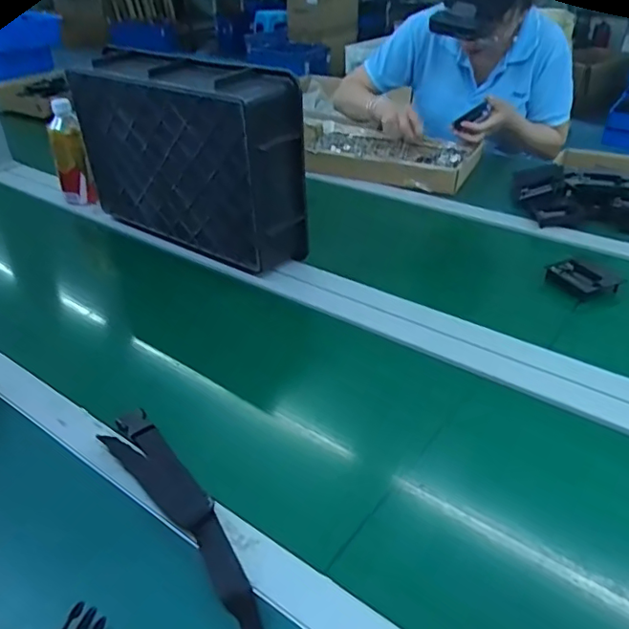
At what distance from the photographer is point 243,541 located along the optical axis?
1.539 feet

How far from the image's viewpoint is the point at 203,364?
1806mm

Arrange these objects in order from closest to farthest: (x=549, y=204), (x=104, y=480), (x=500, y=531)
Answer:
1. (x=500, y=531)
2. (x=104, y=480)
3. (x=549, y=204)

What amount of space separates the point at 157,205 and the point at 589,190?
2.506 ft

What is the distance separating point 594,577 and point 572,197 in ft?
2.486

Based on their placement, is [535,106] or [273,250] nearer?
[273,250]

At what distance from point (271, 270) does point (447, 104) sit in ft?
2.985

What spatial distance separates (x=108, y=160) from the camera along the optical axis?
3.203ft

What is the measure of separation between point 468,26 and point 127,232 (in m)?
0.870

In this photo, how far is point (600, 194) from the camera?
100.1cm

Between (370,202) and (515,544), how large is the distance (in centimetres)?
59.1

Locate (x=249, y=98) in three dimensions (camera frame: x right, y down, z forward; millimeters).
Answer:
(-84, -276, 715)

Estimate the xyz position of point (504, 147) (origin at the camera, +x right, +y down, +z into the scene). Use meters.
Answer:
(0.501, -0.440, 1.472)

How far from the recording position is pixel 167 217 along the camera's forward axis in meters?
0.912

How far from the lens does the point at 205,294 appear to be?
1677 mm

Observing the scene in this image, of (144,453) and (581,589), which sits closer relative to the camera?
(581,589)

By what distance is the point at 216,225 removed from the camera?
82.0 centimetres

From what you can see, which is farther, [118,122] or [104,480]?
[118,122]

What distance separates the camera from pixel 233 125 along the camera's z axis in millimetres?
719

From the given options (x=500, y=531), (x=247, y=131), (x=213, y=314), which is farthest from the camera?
(x=213, y=314)

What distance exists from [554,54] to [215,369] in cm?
130.4

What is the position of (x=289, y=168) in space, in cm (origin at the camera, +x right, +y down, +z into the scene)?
(-3.5, -20.2, 77.3)

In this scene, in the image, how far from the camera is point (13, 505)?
58.0cm
